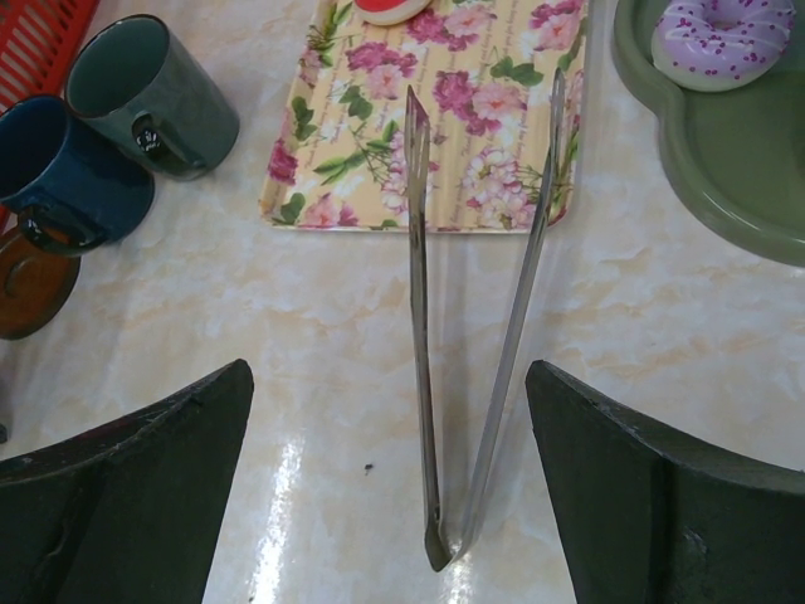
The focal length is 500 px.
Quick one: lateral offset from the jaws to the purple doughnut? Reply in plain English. About 17.4 cm right.
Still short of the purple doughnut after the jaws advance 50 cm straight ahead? No.
